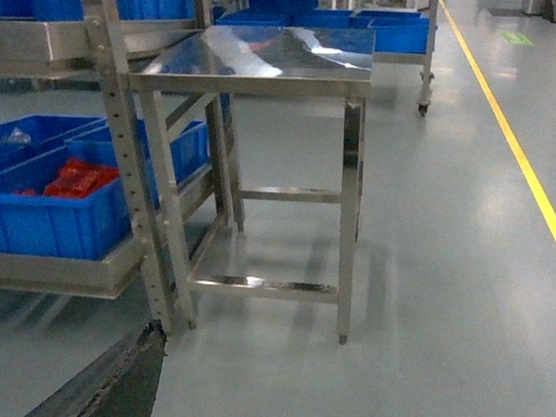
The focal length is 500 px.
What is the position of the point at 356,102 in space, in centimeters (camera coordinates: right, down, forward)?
(16.9, -22.7, 106.6)

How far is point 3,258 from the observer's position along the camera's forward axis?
1268 millimetres

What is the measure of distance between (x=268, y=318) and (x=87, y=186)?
0.67 meters

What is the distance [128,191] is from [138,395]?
120.9 centimetres

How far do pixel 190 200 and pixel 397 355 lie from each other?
0.85 metres

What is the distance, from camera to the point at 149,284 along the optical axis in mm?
1394

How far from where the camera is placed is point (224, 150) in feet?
5.95

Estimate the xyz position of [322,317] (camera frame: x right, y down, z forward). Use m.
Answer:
(0.138, 0.342, 1.551)

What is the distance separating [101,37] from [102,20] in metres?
0.04

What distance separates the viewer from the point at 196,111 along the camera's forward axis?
1.43m

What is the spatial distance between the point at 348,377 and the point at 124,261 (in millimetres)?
663

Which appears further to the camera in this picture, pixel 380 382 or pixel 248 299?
pixel 248 299

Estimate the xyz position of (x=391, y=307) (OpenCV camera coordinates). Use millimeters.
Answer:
(366, 320, 1579)

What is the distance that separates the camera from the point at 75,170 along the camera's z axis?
1.60 metres

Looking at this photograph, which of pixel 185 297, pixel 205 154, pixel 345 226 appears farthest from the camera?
pixel 205 154

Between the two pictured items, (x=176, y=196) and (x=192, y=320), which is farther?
(x=192, y=320)

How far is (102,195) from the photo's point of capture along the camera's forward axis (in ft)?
4.10

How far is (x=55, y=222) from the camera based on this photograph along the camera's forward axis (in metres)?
1.23

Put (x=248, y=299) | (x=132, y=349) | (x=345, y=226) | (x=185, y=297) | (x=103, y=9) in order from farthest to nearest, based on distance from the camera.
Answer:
(x=248, y=299), (x=185, y=297), (x=345, y=226), (x=103, y=9), (x=132, y=349)

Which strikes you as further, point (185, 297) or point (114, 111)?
point (185, 297)

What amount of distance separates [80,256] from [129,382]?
1260 mm

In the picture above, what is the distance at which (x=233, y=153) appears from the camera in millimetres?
1833

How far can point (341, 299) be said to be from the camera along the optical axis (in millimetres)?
1345
